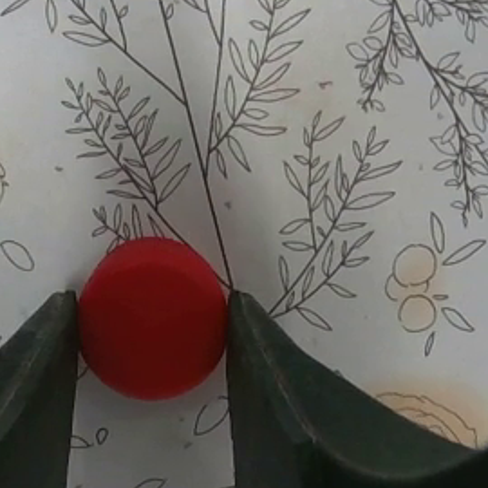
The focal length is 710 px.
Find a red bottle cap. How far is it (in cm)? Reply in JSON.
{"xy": [152, 306], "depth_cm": 14.0}
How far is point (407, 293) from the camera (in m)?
0.152
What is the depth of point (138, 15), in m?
0.145
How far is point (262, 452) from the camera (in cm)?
9.4
